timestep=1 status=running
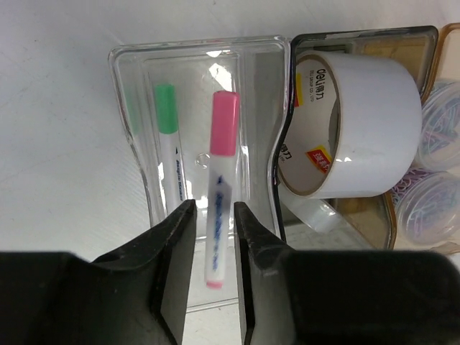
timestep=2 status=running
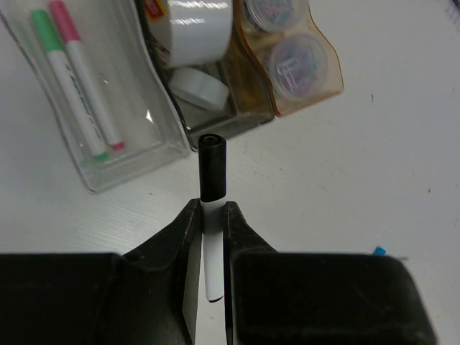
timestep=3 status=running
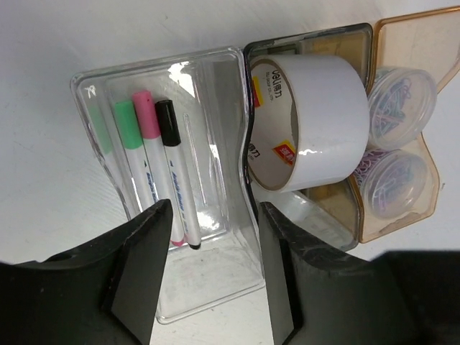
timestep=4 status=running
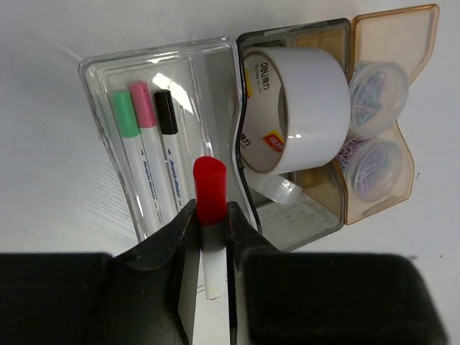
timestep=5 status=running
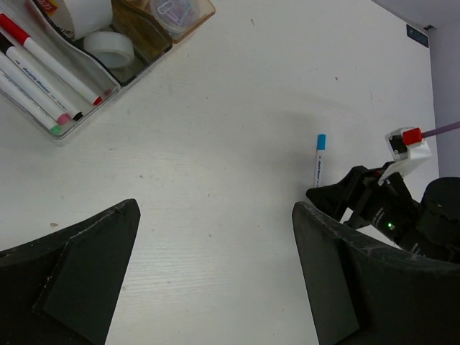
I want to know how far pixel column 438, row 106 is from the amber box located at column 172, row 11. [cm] about 79.7 cm
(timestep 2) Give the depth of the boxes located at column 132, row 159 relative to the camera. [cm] about 26.6 cm
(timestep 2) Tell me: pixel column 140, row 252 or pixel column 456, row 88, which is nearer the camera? pixel column 140, row 252
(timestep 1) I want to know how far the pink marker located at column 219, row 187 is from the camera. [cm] about 14.7 cm
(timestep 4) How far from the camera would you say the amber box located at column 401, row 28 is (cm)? about 19.3 cm
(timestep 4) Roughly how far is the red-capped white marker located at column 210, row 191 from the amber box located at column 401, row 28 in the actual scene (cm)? about 18.9 cm
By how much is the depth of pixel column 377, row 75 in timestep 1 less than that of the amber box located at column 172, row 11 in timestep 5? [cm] 18.7 cm
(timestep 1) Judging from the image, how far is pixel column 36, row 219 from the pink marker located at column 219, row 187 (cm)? about 15.0 cm
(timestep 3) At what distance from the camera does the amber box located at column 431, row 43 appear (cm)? about 17.7 cm
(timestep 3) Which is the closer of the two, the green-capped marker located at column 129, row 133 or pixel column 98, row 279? pixel column 98, row 279
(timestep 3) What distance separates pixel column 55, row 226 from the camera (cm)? about 20.3 cm
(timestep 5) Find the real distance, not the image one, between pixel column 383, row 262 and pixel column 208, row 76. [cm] about 38.0 cm
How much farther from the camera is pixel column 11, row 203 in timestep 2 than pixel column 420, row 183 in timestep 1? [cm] 3.5 cm
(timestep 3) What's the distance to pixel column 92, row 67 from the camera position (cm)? about 17.4 cm
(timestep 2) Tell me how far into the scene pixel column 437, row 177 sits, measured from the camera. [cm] about 45.6 cm
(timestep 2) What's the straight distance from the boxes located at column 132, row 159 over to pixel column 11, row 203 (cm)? about 10.5 cm
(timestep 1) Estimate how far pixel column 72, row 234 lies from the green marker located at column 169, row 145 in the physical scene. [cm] about 10.4 cm
